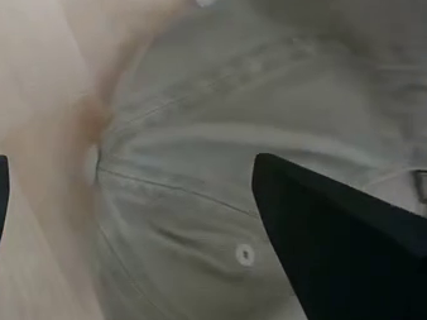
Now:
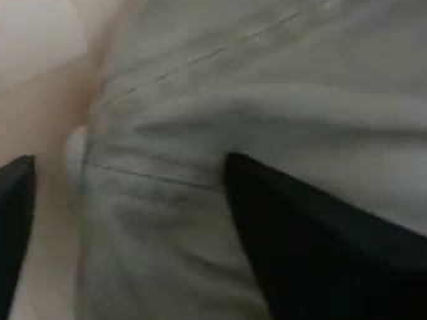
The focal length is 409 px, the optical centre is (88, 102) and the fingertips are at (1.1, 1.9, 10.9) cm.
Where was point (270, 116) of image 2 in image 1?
[211, 141]
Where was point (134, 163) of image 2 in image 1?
[128, 170]
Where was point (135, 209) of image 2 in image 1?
[129, 200]
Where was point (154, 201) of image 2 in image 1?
[140, 196]
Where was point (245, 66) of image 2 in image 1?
[200, 107]
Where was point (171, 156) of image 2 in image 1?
[151, 166]
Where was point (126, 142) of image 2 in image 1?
[124, 156]
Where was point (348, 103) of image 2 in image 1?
[261, 134]
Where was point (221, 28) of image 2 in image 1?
[185, 82]
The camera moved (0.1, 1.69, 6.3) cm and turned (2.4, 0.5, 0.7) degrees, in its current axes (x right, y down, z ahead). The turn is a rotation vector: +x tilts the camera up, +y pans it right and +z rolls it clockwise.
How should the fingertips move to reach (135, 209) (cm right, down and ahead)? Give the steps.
Match in image 1: (129, 200)
Lens distortion: small
With the camera's turn undone = (129, 200) rotated by (-2.4, -0.5, -0.7) degrees = (127, 218)
Shift in y = 218 - 209 = 9 px, too small to triangulate
Estimated depth ≈ 10.3 cm
Right of the camera = (x - centre x) * depth / focal length = (135 - 88) * 10.3 / 409 = 1.2 cm
Down from the camera = (y - centre y) * depth / focal length = (209 - 102) * 10.3 / 409 = 2.7 cm
Offset = (right, down, depth) - fingertips = (1.2, 2.7, 10.3) - (1.1, 1.9, 10.9) = (0.1, 0.8, -0.6) cm
Between the fingers? yes
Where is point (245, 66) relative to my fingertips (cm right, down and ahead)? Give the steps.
Match in image 1: (200, 107)
Lens distortion: small
With the camera's turn undone = (200, 107) rotated by (-2.4, -0.5, -0.7) degrees = (196, 123)
Shift in y = 123 - 66 = 57 px
Pixels from centre = 123 - 102 = 21 px
Depth = (focal length * move down - pixels from centre * move ahead) / shift = (409 * 1.69 - 21 * 6.3) / 57 = (691.21 - 132.3) / 57 = 558.91 / 57 = 9.8 cm
Right of the camera = (x - centre x) * depth / focal length = (245 - 88) * 9.8 / 409 = 3.8 cm
Down from the camera = (y - centre y) * depth / focal length = (66 - 102) * 9.8 / 409 = -0.9 cm
Offset = (right, down, depth) - fingertips = (3.8, -0.9, 9.8) - (1.1, 1.9, 10.9) = (2.7, -2.8, -1.1) cm
Between the fingers? no
